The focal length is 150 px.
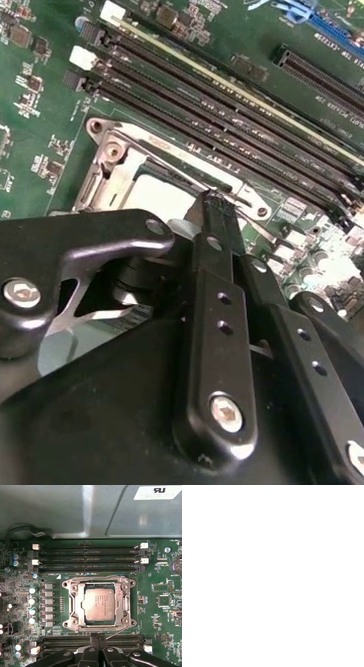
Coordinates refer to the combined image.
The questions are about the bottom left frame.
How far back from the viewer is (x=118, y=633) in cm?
20.9

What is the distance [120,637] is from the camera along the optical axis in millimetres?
205

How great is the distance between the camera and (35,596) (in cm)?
20.8

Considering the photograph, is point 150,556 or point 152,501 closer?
point 152,501

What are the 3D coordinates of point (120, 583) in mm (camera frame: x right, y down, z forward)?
(41, 10, 206)

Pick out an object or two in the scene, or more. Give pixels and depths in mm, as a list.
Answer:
- silvery cpu cover (76,606): 203 mm
- thin metal locking lever (119,632): 209 mm

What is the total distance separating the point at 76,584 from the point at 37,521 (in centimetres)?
9.1

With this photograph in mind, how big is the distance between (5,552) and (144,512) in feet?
0.610

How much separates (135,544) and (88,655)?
0.167 m

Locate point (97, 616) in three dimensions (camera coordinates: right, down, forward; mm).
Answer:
(8, 55, 202)

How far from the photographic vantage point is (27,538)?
0.678 feet

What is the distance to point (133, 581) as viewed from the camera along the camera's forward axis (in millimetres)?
213

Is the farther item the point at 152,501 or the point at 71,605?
the point at 71,605

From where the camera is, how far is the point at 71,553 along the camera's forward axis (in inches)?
8.31

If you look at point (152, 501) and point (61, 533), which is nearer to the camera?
point (152, 501)

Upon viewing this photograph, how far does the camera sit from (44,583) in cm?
20.9

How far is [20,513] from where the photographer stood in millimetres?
142

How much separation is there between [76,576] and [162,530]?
127 millimetres
